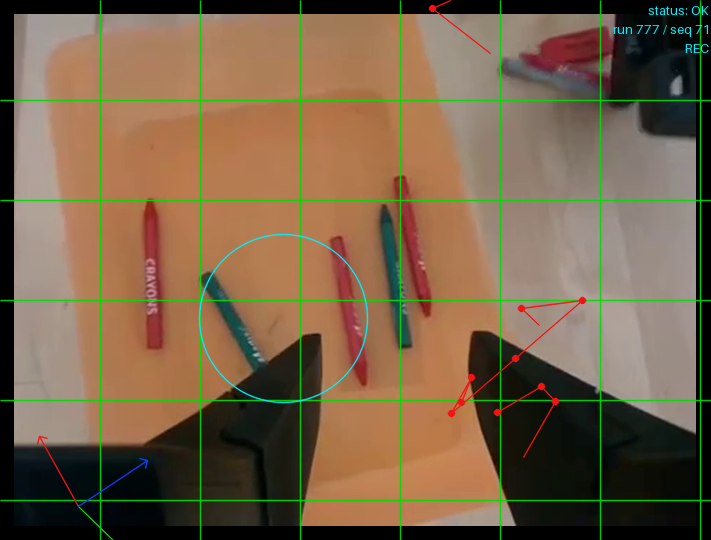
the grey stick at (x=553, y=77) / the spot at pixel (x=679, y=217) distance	0.127 m
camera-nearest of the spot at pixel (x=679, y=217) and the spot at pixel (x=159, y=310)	the spot at pixel (x=159, y=310)
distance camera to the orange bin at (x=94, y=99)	0.282 m
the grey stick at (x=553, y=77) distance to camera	0.318 m
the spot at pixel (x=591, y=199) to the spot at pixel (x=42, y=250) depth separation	0.041 m
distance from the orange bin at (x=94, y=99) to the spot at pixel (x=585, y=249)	0.324 m
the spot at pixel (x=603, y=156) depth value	0.310 m
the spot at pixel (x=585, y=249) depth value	0.295 m
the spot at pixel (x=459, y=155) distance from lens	0.299 m
